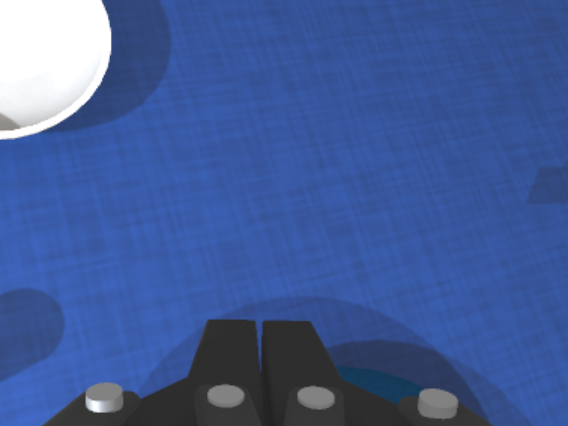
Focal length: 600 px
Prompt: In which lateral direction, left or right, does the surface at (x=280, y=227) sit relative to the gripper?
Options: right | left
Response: right

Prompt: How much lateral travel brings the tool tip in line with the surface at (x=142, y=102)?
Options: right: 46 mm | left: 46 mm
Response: left: 46 mm

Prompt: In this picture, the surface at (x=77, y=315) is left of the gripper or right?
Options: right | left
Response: left

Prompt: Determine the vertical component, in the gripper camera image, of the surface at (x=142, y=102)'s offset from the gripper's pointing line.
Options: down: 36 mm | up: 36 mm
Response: up: 36 mm

